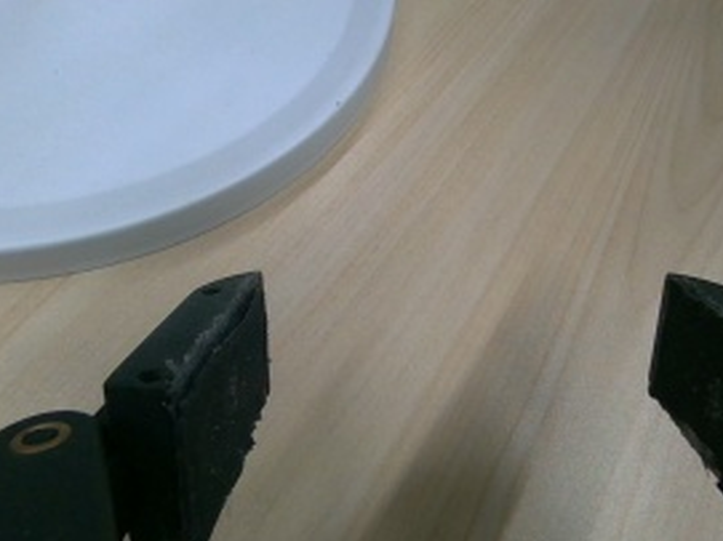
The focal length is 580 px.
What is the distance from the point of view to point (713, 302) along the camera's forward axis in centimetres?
8.0

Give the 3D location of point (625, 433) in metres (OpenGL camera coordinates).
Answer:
(0.062, -0.038, -0.130)

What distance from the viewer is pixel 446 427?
128 mm

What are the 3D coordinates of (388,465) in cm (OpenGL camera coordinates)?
(0.6, -4.2, -12.4)

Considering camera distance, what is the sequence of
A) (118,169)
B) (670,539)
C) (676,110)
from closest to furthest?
(670,539), (118,169), (676,110)

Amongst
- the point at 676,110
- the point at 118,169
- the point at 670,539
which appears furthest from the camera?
the point at 676,110

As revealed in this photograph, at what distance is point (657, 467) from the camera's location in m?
0.127

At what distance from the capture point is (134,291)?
138mm

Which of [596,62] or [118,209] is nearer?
[118,209]

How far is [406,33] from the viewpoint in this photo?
0.187 m

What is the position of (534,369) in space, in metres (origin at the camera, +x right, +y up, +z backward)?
(0.042, -0.024, -0.135)

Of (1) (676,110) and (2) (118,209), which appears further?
(1) (676,110)

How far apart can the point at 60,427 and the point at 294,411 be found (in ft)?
0.211

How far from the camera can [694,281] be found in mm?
86

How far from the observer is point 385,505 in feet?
0.394

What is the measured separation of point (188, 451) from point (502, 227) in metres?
0.109

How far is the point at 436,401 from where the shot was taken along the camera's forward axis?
0.131m

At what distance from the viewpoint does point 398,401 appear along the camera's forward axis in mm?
130

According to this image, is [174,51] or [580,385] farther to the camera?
[174,51]

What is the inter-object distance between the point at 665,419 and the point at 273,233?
0.348ft

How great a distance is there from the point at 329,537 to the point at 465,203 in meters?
0.090

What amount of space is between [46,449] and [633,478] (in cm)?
11.7

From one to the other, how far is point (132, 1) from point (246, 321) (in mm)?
126
